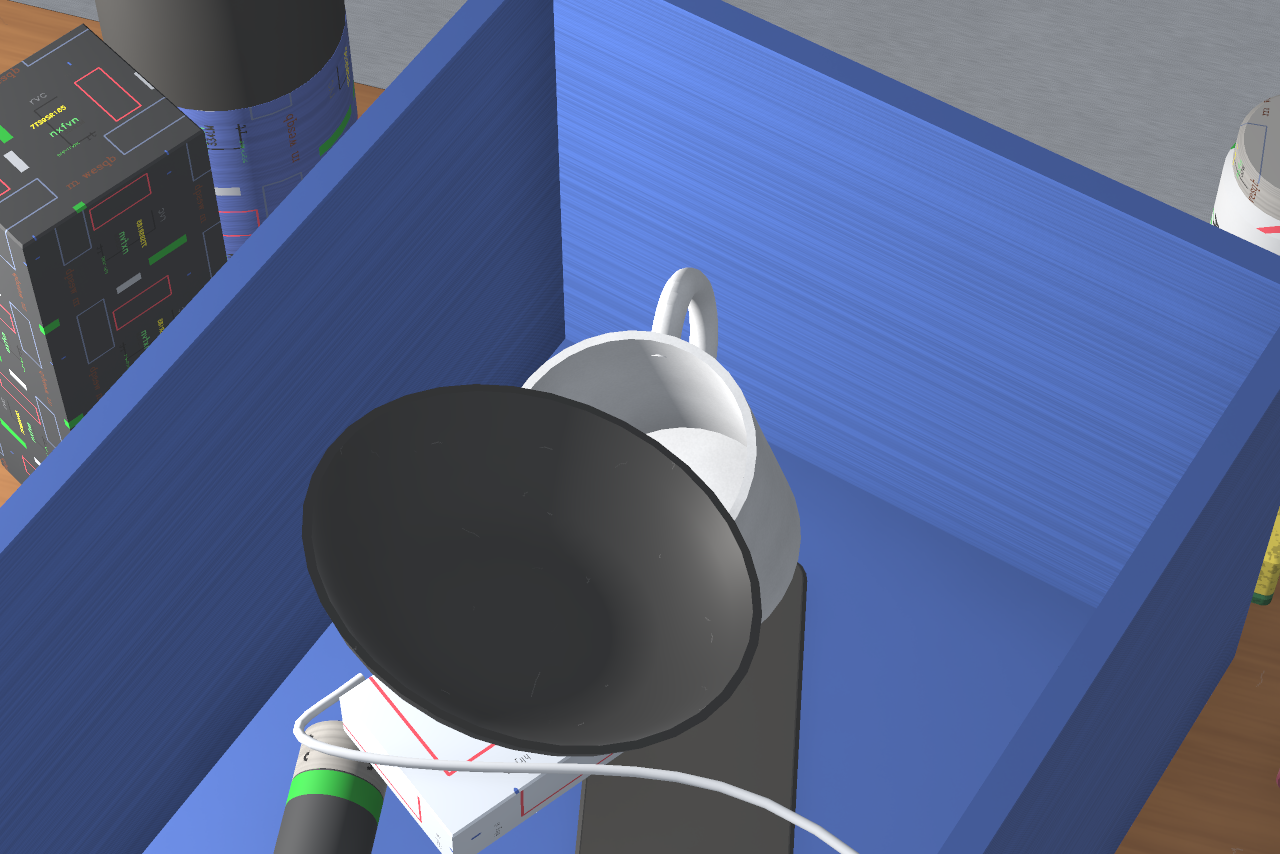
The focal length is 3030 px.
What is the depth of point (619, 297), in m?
1.161
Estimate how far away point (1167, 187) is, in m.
2.294
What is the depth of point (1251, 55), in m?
2.373
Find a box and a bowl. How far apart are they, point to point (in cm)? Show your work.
Box: at (90, 234), depth ≈ 100.7 cm
Bowl: at (531, 570), depth ≈ 95.1 cm
Difference across the image ≈ 18.4 cm
Depth difference = 100.7 - 95.1 = 5.6 cm
Distance = sqrt(difference across the image^2 + depth difference^2) = sqrt(18.4^2 + 5.6^2) = 19.2 cm
